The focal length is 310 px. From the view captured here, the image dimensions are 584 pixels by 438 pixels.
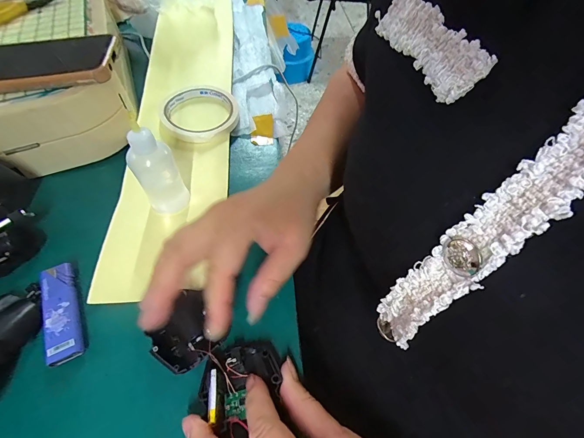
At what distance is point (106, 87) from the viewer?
29.7cm

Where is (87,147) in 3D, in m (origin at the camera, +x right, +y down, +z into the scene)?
(-0.218, -0.076, 0.328)

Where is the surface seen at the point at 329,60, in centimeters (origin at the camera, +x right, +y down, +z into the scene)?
(21.9, -93.7, 182.2)

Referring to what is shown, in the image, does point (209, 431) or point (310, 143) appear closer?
point (209, 431)

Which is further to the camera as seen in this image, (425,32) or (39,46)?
(39,46)

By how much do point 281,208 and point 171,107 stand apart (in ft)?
0.810

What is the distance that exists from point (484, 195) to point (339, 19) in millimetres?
2308

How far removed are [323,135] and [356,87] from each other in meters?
0.076

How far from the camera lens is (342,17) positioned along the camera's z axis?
6.662 ft

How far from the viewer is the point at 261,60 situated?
462 mm

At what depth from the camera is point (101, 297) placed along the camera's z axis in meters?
0.251

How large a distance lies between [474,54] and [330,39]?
6.986ft

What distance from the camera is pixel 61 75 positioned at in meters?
0.280

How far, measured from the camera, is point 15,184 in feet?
0.990

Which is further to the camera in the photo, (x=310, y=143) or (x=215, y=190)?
(x=215, y=190)

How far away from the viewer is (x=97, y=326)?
24.2 cm

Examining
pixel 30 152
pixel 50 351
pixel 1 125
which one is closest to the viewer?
pixel 50 351

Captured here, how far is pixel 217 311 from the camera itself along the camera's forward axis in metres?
0.205

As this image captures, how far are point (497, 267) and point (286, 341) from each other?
16.7cm

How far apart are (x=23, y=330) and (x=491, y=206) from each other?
1.026 feet

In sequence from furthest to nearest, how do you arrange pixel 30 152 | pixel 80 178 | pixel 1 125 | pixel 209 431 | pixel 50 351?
pixel 80 178 → pixel 30 152 → pixel 1 125 → pixel 50 351 → pixel 209 431

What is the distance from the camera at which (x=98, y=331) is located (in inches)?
9.46

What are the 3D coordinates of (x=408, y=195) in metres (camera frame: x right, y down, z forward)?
(0.090, -0.018, 0.238)
